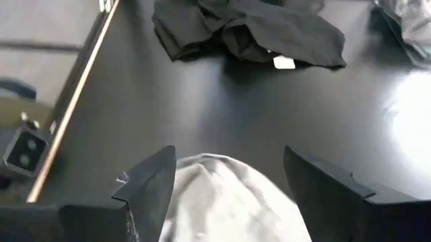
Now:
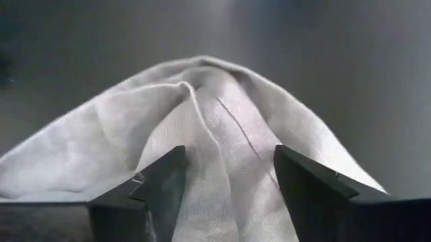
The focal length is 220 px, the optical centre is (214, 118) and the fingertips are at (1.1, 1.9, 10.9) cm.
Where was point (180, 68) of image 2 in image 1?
[192, 161]
